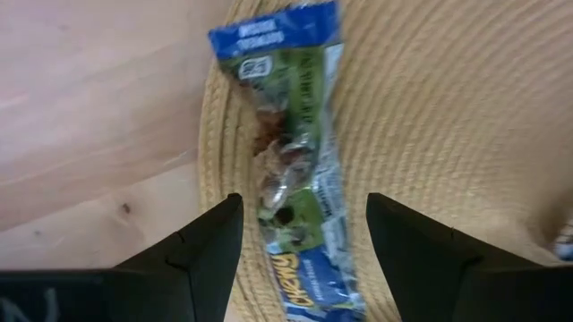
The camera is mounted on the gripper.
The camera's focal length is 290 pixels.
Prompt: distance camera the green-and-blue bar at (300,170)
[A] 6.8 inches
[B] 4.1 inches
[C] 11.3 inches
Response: [B]

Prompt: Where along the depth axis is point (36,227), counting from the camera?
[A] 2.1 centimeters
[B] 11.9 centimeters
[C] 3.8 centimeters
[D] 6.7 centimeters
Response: [B]

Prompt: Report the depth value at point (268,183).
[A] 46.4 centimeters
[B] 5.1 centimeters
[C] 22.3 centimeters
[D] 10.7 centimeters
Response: [D]

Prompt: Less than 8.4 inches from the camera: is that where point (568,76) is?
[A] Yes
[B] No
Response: [A]

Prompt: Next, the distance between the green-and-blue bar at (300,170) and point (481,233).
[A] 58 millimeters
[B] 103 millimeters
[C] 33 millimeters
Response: [B]

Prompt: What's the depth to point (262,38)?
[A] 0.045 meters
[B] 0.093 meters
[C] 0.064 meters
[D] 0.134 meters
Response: [B]

